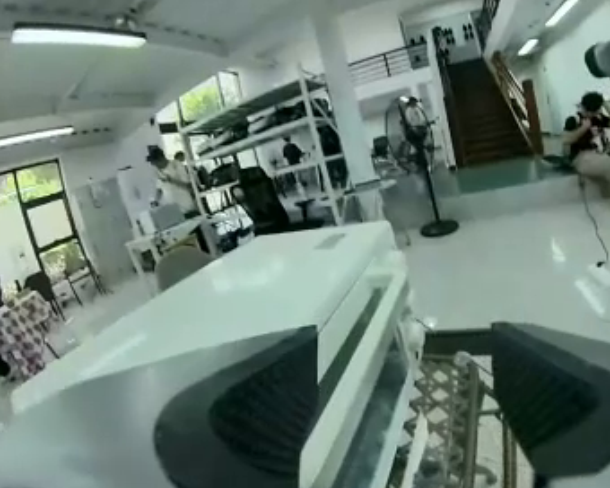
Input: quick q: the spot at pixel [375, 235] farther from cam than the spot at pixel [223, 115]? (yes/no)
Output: no
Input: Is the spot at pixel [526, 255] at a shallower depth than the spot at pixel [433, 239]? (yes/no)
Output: yes
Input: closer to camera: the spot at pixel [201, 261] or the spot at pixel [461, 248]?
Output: spot at pixel [201, 261]
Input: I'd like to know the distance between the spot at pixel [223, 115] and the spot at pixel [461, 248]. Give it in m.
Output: 2.94
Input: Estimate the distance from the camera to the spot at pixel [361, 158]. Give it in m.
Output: 2.78
